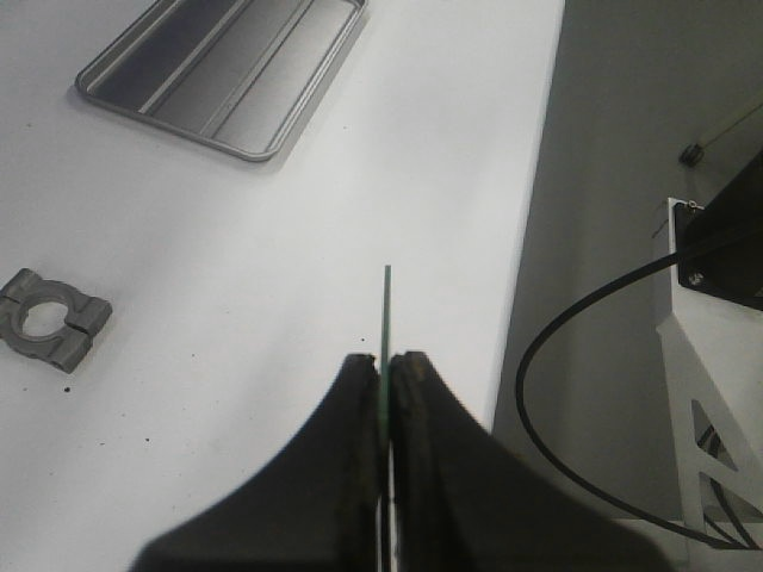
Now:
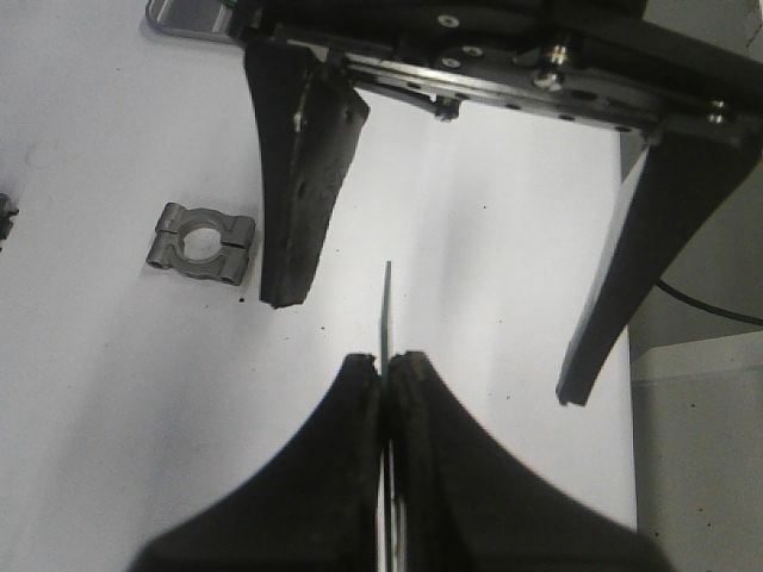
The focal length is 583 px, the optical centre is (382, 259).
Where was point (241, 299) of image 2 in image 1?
[67, 388]
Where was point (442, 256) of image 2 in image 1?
[303, 383]
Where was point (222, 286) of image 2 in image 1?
[50, 370]
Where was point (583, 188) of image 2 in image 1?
[463, 341]
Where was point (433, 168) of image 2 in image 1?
[319, 289]
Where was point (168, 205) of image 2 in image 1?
[22, 271]
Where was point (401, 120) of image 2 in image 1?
[300, 236]
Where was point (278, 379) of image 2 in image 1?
[76, 489]
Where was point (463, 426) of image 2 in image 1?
on the gripper
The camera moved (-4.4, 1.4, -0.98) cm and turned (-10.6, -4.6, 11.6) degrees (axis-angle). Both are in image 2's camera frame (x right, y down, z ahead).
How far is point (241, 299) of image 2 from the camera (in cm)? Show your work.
Match in image 1: (67, 388)
Lens distortion: small
Without the rotation = (67, 388) rotated by (10.6, 4.6, -11.6) degrees = (153, 328)
Parallax in x = 153 - 241 = -88 px
Pixels from centre = 153 - 382 = -229 px
Depth = (focal length * move right - pixels from centre * move ahead) / parallax = (583 * (-4.4) - (-229) * (-0.98)) / (-88) = (-2565.2 - 224.42) / (-88) = -2789.62 / (-88) = 31.7 cm
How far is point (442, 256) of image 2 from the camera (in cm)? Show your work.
Match in image 1: (303, 383)
Lens distortion: small
Without the rotation = (303, 383) rotated by (10.6, 4.6, -11.6) degrees = (366, 282)
Parallax in x = 366 - 442 = -76 px
Pixels from centre = 366 - 382 = -16 px
Depth = (focal length * move right - pixels from centre * move ahead) / parallax = (583 * (-4.4) - (-16) * (-0.98)) / (-76) = (-2565.2 - 15.68) / (-76) = -2580.88 / (-76) = 34.0 cm
